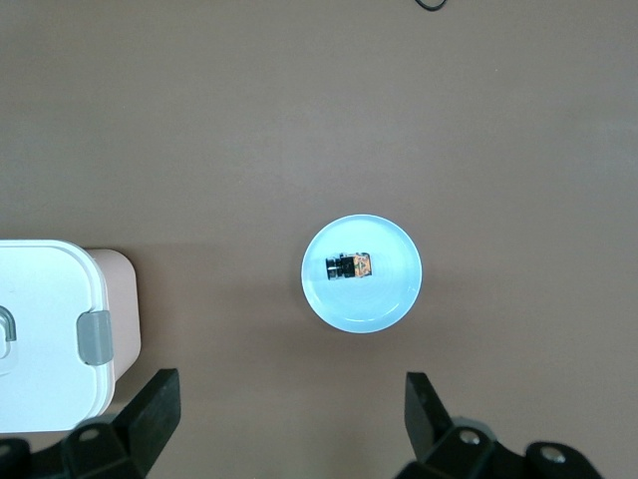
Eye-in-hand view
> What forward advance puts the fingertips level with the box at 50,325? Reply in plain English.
The box at 50,325: 29.2 centimetres.
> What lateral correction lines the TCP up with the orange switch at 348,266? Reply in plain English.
My estimate is 5.6 centimetres to the right.
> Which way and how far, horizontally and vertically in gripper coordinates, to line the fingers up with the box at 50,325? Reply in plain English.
Shift 31.3 centimetres to the left and 7.6 centimetres down.
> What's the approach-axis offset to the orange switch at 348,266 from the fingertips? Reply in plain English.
About 42.3 centimetres.
